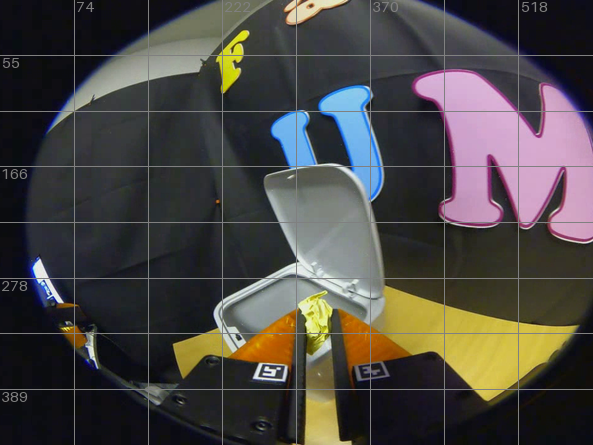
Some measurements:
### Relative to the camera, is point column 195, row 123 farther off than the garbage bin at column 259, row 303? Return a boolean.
true

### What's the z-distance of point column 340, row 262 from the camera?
That's 285 mm.

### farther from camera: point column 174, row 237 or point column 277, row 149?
Point column 174, row 237 sits farther back.

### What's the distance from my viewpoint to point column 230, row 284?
Looks like 1038 mm.

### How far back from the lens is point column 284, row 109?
Somewhere near 530 mm.

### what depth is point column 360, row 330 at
98 mm or so.

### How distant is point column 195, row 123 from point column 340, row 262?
The distance is about 894 mm.

